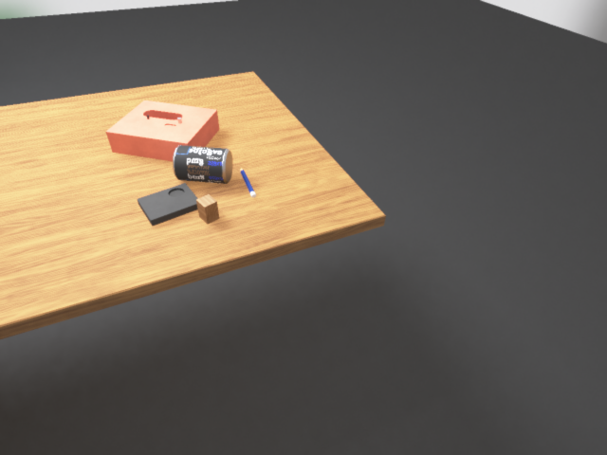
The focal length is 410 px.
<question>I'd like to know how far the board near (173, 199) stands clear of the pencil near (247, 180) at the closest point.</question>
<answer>102 mm</answer>
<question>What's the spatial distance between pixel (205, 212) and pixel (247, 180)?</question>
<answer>149 mm</answer>
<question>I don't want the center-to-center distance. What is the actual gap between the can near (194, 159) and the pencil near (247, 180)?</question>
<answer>18 mm</answer>
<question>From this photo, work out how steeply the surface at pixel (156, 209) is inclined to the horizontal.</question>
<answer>0 degrees</answer>
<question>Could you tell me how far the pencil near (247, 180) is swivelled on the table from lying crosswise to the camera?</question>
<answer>69 degrees</answer>
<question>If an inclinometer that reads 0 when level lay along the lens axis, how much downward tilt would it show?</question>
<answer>41 degrees</answer>
